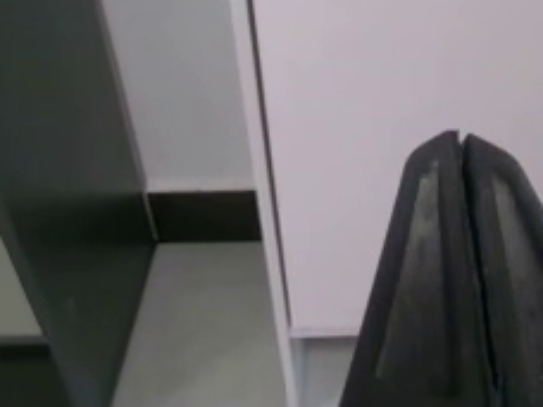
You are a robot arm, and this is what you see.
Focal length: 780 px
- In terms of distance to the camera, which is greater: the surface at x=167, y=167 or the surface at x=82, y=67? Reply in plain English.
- It would be the surface at x=167, y=167.
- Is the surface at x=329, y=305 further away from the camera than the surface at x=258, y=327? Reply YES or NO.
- NO
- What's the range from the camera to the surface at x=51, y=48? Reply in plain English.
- 63.2 cm, roughly.
